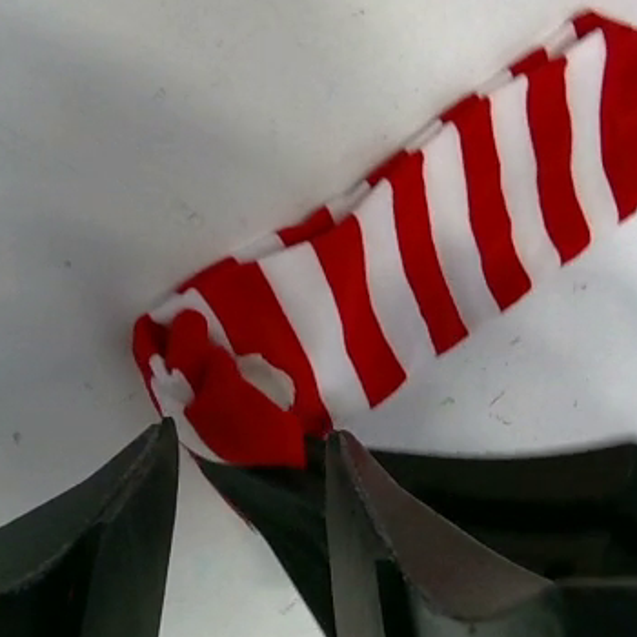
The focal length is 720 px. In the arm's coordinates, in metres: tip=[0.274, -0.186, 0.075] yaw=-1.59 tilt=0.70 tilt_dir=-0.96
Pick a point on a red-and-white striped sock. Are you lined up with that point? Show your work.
Red-and-white striped sock: at (295, 333)
Spot straight below the gripper: (130, 331)
Gap right in the picture ≈ 0.051 m
Gap up in the picture ≈ -0.013 m
Picture right, in the arm's axes = (cos(yaw), sin(yaw)) = (cos(-1.59), sin(-1.59)) = (-0.019, -1.000)
Picture up, in the arm's axes = (-sin(yaw), cos(yaw)) = (1.000, -0.019)
Move = gap right × picture right + gap up × picture up = 0.051 × (-0.019, -1.000) + (-0.013) × (1.000, -0.019) = (-0.014, -0.051) m
Target = tip + move = (0.274, -0.186) + (-0.014, -0.051) = (0.260, -0.237) m
Distance to move = √((-0.014)² + (-0.051)²) = 0.053 m
Lined up (within 0.02 m)? 0.053 ≥ 0.02, so no
